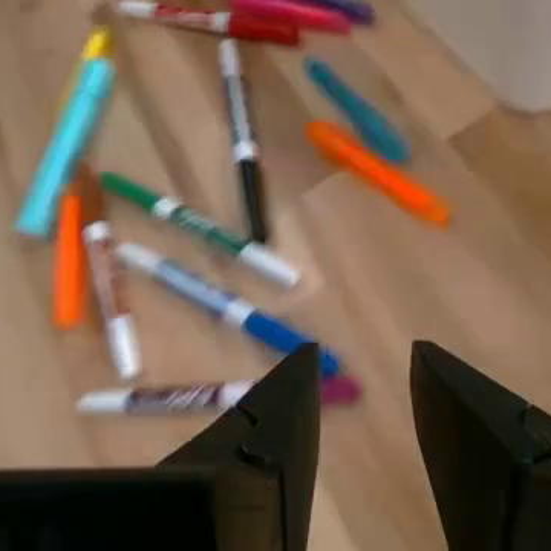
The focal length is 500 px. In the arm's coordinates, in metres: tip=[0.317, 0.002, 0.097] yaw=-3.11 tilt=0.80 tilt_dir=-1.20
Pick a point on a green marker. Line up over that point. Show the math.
Green marker: pixel (166, 207)
Spot straight below the gripper: (432, 414)
Offset right in the image ≈ -0.129 m
Offset up in the image ≈ 0.108 m
Image right, in the arm's axes = (cos(yaw), sin(yaw)) = (cos(-3.11), sin(-3.11)) = (-1.000, -0.032)
Image up, in the arm's axes = (-sin(yaw), cos(yaw)) = (0.032, -1.000)
Move = offset right × image right + offset up × image up = -0.129 × (-1.000, -0.032) + 0.108 × (0.032, -1.000) = (0.132, -0.104) m
Goal = tip + move = (0.317, 0.002) + (0.132, -0.104) = (0.449, -0.102) m
Distance to move = √(0.132² + (-0.104)²) = 0.168 m
Lined up to begin with (within 0.02 m)? 0.168 ≥ 0.02, so no
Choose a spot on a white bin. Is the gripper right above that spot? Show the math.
White bin: pixel (539, 45)
Spot straight below the gripper: (432, 414)
Offset right in the image ≈ 0.057 m
Offset up in the image ≈ 0.131 m
Image right, in the arm's axes = (cos(yaw), sin(yaw)) = (cos(-3.11), sin(-3.11)) = (-1.000, -0.032)
Image up, in the arm's axes = (-sin(yaw), cos(yaw)) = (0.032, -1.000)
Move = offset right × image right + offset up × image up = 0.057 × (-1.000, -0.032) + 0.131 × (0.032, -1.000) = (-0.053, -0.133) m
Goal = tip + move = (0.317, 0.002) + (-0.053, -0.133) = (0.264, -0.131) m
Distance to move = √((-0.053)² + (-0.133)²) = 0.143 m
Lined up (within 0.02 m)? 0.143 ≥ 0.02, so no
